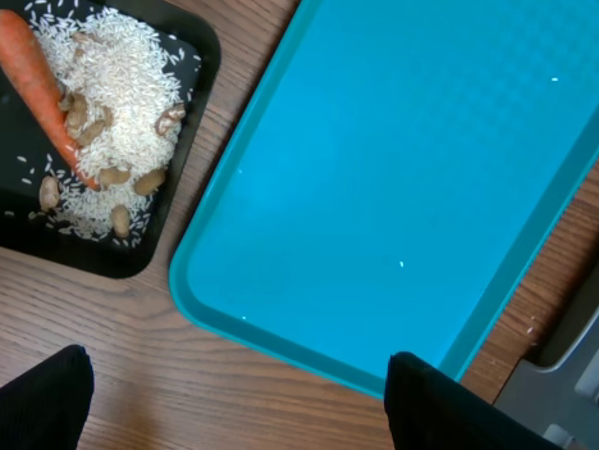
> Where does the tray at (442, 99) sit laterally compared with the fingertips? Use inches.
6.7 inches to the right
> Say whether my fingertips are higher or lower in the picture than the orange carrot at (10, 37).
lower
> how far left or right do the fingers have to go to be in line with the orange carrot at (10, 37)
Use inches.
5.7 inches to the left
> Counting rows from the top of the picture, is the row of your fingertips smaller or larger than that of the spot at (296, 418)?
smaller
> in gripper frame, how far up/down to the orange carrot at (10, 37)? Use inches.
2.4 inches up
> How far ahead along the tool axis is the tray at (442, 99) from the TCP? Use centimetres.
28.6 centimetres
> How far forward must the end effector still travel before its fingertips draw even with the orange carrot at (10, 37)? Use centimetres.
21.4 centimetres
